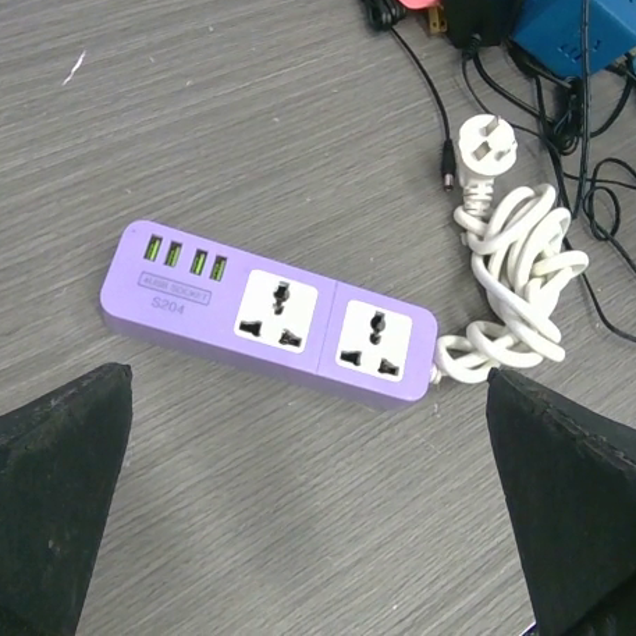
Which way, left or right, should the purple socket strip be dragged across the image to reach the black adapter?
Right

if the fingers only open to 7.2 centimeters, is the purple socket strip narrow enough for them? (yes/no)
Yes

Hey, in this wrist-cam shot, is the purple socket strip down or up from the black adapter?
Down

